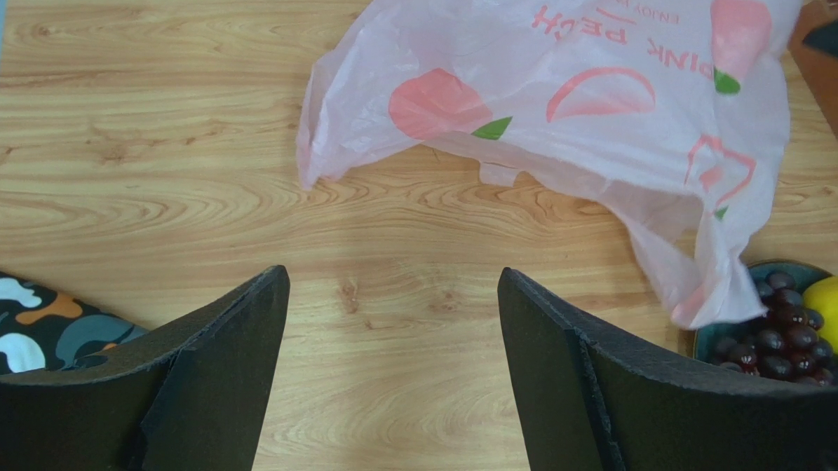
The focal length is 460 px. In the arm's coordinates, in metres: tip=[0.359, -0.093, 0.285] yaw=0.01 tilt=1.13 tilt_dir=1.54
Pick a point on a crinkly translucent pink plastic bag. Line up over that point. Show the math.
Crinkly translucent pink plastic bag: pixel (587, 76)
Where the gripper would land: (368, 317)
Error right in the picture ≈ 0.138 m
Error up in the picture ≈ 0.155 m
Picture right, in the arm's axes = (cos(yaw), sin(yaw)) = (cos(0.01), sin(0.01)) = (1.000, 0.010)
Picture up, in the arm's axes = (-sin(yaw), cos(yaw)) = (-0.010, 1.000)
Move = error right × picture right + error up × picture up = 0.138 × (1.000, 0.010) + 0.155 × (-0.010, 1.000) = (0.136, 0.156) m
Target = tip + move = (0.359, -0.093) + (0.136, 0.156) = (0.495, 0.063) m
Length of the move = √(0.136² + 0.156²) = 0.207 m
Lined up to begin with (within 0.02 m)? 0.207 ≥ 0.02, so no
